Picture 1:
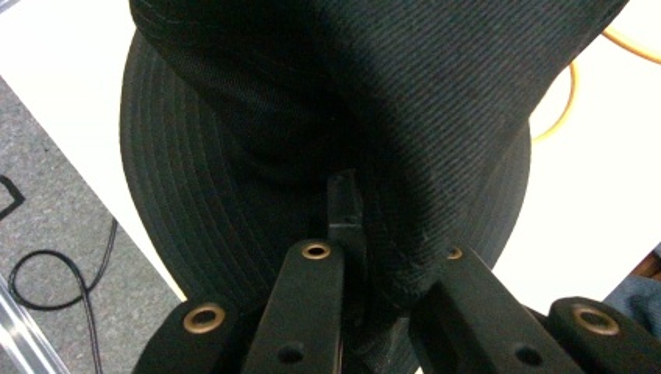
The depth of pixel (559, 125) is 0.342 metres.
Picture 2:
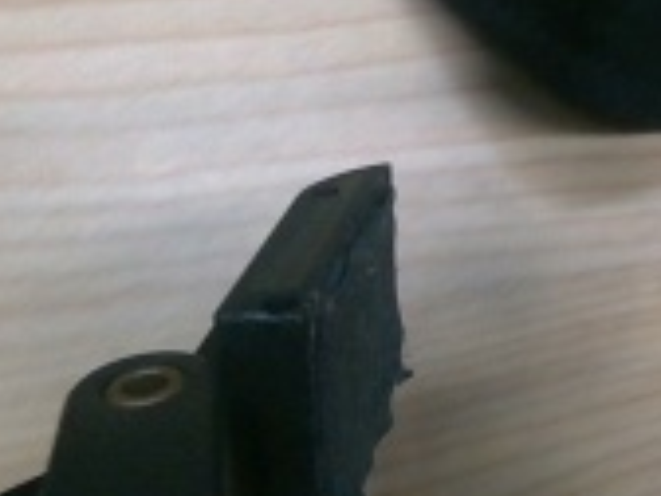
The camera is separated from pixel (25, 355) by 0.142 metres.
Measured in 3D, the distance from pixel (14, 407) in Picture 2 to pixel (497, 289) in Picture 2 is 0.075 metres.
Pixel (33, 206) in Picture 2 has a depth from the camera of 0.150 metres.
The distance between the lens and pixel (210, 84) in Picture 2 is 0.154 metres.
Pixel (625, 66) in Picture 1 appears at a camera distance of 0.355 metres.
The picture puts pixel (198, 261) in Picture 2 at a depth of 0.144 metres.
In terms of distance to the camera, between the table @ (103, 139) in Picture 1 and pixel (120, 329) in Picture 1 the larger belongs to pixel (120, 329) in Picture 1.
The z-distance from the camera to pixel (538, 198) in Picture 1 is 0.334 metres.
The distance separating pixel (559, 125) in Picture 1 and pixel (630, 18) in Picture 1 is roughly 0.157 metres.
